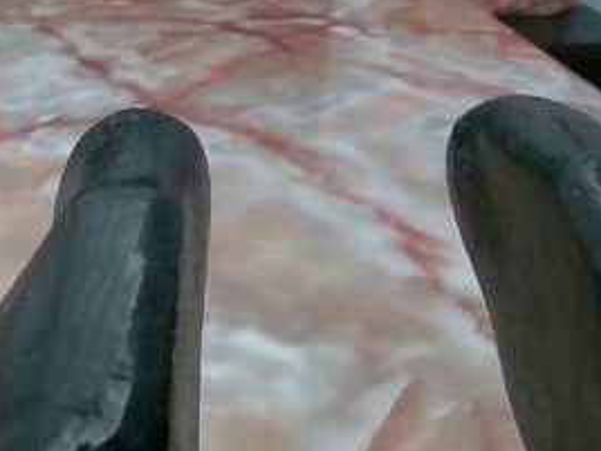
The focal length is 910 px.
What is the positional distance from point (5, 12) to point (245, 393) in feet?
1.649

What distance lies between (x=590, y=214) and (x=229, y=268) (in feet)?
0.991

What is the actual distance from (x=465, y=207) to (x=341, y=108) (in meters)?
0.443

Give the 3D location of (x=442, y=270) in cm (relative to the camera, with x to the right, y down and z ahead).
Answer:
(5.8, 1.8, 38.5)

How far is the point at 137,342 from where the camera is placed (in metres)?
0.062

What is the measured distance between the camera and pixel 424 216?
1.398 ft

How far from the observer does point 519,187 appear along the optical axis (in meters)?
0.088

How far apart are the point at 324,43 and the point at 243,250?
1.053 ft

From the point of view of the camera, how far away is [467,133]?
0.342 ft

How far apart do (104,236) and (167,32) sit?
621mm

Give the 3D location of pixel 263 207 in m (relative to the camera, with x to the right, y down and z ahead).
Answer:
(-0.018, -0.009, 0.422)

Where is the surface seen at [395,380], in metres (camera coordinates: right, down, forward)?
(0.031, 0.052, 0.317)

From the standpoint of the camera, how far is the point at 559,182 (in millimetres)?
80

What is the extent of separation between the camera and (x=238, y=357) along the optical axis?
0.320m

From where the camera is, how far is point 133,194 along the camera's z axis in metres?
0.076

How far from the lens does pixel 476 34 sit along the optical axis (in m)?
0.720

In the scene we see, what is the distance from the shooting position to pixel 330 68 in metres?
0.614

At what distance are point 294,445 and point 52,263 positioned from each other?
8.85 inches
